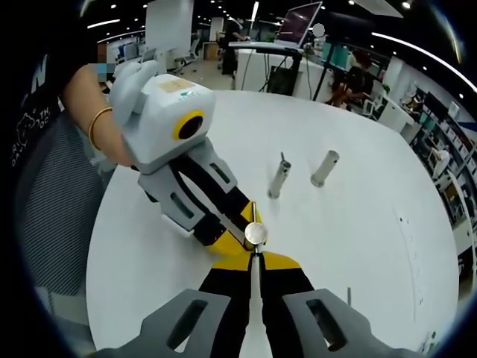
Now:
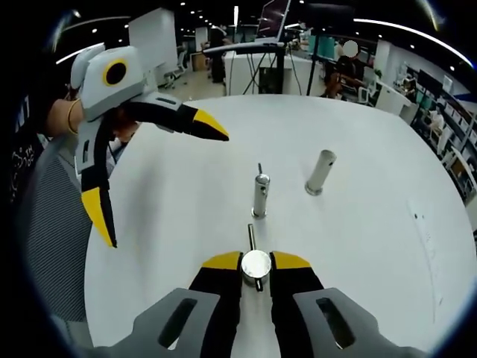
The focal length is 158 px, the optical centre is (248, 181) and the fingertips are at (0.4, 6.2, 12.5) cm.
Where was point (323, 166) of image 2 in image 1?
[328, 163]
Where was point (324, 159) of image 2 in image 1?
[330, 157]
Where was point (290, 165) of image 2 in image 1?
[299, 159]
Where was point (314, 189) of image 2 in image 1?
[318, 181]
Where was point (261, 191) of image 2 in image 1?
[283, 173]
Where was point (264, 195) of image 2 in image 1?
[285, 177]
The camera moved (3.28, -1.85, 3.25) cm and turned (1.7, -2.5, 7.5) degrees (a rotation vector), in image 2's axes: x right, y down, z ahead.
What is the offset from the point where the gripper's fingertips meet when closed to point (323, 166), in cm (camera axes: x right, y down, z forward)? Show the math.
In image 1: (328, 163)
Lens distortion: too large to triangulate
Depth ≈ 17.0 cm
Right of the camera ≈ 8.8 cm
Down from the camera ≈ -1.7 cm
From the fingertips = (right, down, depth) − fingertips = (8.8, -1.7, 17.0) − (0.4, 6.2, 12.5) = (8.4, -7.9, 4.5) cm
If I closed now, would that point be between the fingertips? no
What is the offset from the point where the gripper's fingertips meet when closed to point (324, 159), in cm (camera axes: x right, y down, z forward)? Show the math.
In image 1: (330, 157)
Lens distortion: too large to triangulate
Depth ≈ 16.5 cm
Right of the camera ≈ 8.7 cm
Down from the camera ≈ -2.5 cm
From the fingertips = (right, down, depth) − fingertips = (8.7, -2.5, 16.5) − (0.4, 6.2, 12.5) = (8.3, -8.7, 4.0) cm
If I closed now, would that point be between the fingertips? no
